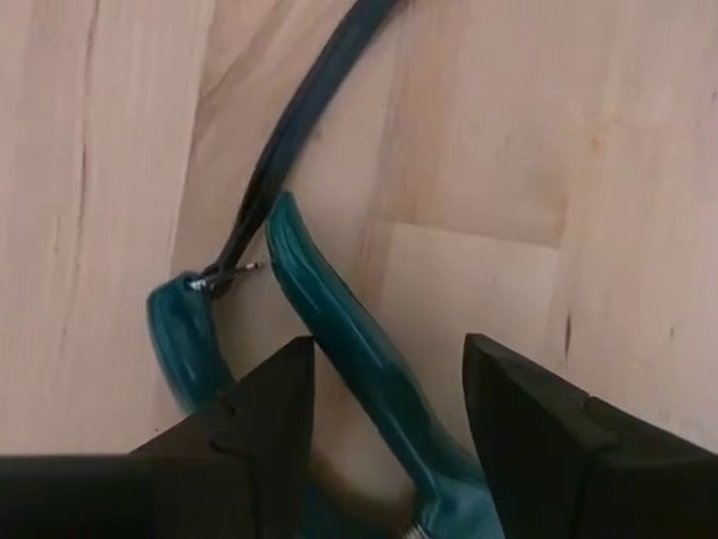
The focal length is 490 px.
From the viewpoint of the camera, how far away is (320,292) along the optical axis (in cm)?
10.8

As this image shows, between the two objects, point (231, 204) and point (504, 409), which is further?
point (231, 204)

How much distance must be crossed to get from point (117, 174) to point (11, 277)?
3.7 cm

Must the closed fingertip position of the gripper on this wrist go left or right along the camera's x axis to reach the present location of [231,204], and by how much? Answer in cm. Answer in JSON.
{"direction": "left", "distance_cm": 3.8}

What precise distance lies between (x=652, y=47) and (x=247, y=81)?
9.5cm

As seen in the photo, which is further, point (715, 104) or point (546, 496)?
point (715, 104)

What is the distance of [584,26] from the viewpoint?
11.5cm

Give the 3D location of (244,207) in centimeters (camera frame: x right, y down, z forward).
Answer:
(-2.7, -1.5, 11.5)

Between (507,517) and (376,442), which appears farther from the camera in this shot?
(376,442)

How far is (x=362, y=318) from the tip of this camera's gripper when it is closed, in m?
0.011

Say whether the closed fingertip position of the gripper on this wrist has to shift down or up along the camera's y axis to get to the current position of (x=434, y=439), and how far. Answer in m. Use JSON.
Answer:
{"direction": "down", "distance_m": 0.018}

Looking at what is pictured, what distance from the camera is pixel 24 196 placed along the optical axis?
116 mm

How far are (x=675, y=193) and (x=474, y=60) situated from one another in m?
0.056

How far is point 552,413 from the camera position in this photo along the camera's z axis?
7.0 centimetres

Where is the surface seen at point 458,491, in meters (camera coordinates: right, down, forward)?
(0.022, 0.048, 0.106)

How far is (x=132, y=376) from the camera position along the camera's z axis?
0.380ft

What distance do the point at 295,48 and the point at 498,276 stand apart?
72 mm

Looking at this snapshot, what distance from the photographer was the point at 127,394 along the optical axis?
11.6 cm

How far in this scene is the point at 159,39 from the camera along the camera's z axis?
11.5 cm

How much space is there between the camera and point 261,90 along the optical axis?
11.5cm

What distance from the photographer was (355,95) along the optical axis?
11.5 cm

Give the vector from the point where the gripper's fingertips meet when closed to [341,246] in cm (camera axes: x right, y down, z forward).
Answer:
(-1.2, -2.5, 0.6)

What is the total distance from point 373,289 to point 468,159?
3.8cm

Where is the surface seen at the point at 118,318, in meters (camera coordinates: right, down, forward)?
(-0.058, 0.012, 0.116)

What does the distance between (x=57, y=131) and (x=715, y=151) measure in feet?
0.513
